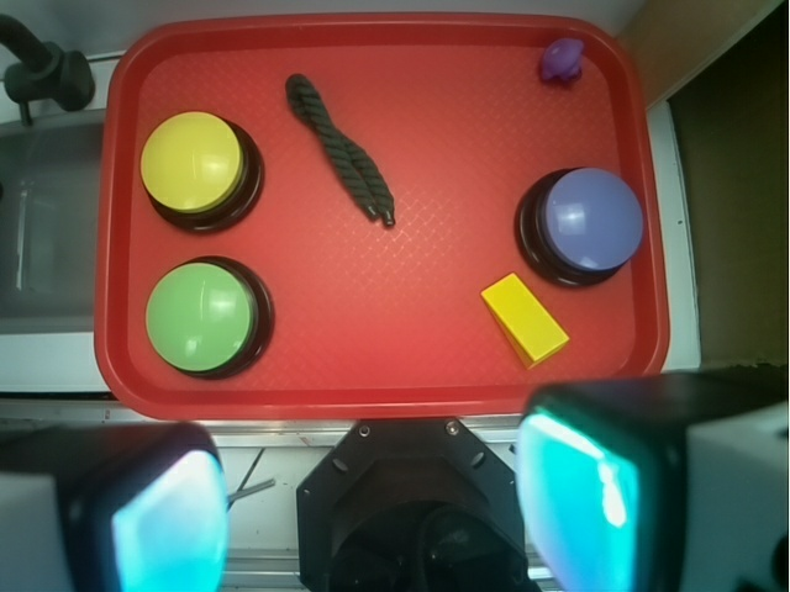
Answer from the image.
Query: Quick check: width of the green button at 199,320?
Result: 2.8 in.
Query: depth of the green button at 199,320
Result: 10.1 in.
Query: What's the camera's distance to the yellow button at 190,163?
Result: 10.5 in.
